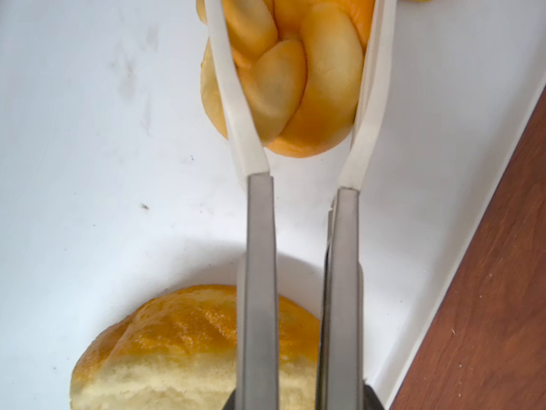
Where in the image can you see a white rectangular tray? (38, 134)
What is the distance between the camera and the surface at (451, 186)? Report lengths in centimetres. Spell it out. sixteen centimetres
